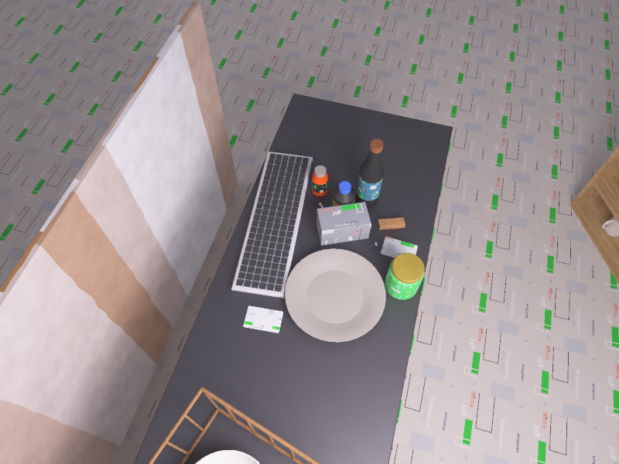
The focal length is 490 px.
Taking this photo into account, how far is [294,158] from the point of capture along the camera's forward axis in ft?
4.512

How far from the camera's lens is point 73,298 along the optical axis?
111.9 centimetres

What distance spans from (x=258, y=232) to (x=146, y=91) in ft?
1.459

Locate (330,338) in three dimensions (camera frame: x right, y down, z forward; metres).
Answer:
(0.048, 0.242, 1.106)

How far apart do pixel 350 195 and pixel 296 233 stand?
0.169m

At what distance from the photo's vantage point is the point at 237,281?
3.879 ft

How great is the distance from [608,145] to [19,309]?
7.791 ft

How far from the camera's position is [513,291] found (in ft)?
6.069

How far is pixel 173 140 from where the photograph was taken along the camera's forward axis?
141.0cm

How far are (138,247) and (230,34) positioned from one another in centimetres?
166.9

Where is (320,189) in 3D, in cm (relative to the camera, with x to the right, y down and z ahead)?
(3.0, -11.5, 130.2)

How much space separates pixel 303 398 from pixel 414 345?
0.789 m

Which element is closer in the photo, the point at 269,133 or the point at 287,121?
the point at 287,121

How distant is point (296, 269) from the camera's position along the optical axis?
1.193 m

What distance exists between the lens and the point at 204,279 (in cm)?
187.4

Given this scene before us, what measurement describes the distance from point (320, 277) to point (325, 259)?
1.84 inches

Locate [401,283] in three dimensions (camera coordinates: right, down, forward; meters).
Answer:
(0.208, 0.117, 1.104)

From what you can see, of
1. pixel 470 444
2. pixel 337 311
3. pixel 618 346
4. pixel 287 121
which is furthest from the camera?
pixel 618 346

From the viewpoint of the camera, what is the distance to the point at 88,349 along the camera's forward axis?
4.060 feet

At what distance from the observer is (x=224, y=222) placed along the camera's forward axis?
200.6cm

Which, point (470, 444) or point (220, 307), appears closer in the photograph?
point (220, 307)

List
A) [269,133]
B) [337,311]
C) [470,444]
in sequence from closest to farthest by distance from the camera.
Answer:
[337,311] → [470,444] → [269,133]
